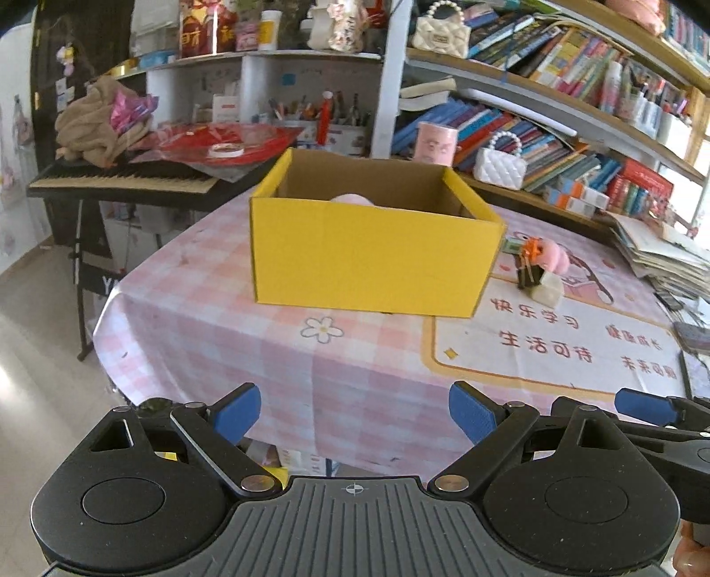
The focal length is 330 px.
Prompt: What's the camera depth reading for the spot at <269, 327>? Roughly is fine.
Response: 0.32m

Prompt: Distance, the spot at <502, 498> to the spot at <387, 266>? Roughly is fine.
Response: 0.27m

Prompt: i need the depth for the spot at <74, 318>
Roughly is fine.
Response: 1.20m

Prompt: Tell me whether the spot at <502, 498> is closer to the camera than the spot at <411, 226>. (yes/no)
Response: Yes

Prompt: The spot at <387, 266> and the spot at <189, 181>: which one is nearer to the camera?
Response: The spot at <387, 266>

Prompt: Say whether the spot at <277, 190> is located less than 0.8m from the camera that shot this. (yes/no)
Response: Yes

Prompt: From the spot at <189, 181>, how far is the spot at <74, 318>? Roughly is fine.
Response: 1.26m

